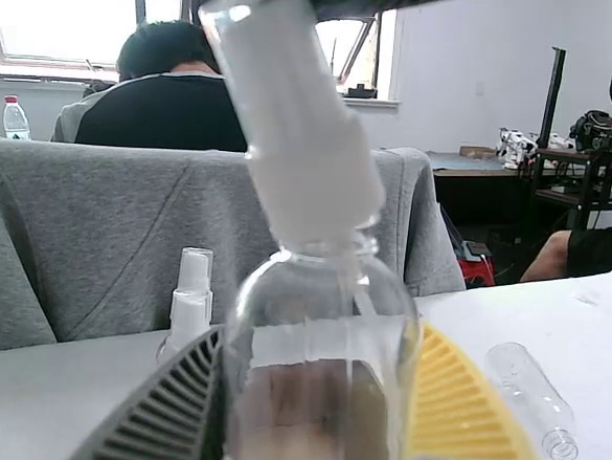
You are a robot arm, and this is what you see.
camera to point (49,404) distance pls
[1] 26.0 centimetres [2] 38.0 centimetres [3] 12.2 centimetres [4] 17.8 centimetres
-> [2] 38.0 centimetres
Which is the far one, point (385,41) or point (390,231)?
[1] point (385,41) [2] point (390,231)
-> [1] point (385,41)
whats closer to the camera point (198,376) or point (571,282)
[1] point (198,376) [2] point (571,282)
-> [1] point (198,376)
